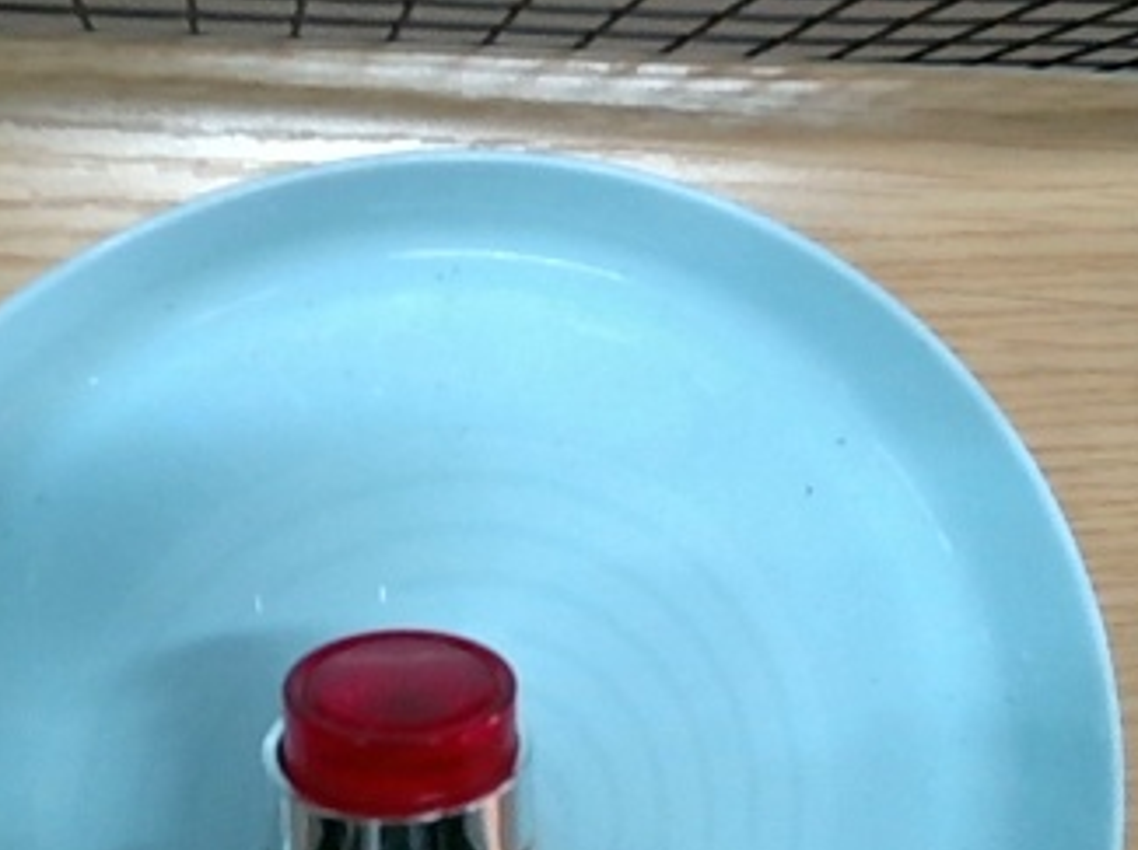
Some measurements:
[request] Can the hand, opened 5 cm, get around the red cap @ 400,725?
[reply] Yep
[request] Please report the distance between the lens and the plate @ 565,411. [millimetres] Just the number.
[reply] 179
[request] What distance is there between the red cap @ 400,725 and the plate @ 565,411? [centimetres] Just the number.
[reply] 6.1
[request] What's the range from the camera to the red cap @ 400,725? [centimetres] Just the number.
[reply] 12.9
